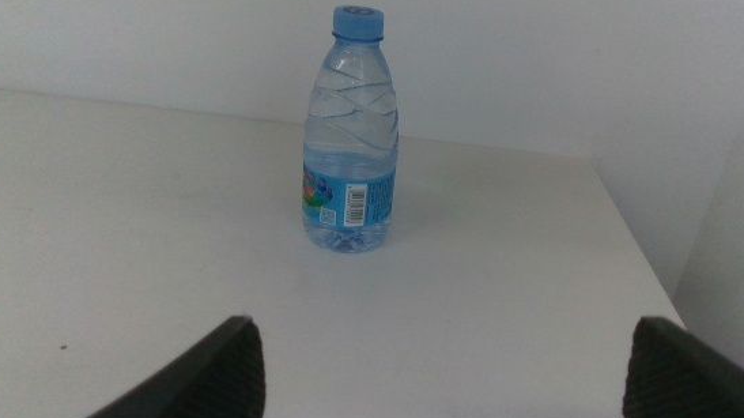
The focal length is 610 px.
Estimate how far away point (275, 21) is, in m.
0.59
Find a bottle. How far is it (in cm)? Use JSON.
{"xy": [352, 135], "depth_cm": 41.6}
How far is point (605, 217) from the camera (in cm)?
56.2
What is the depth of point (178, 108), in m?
0.64
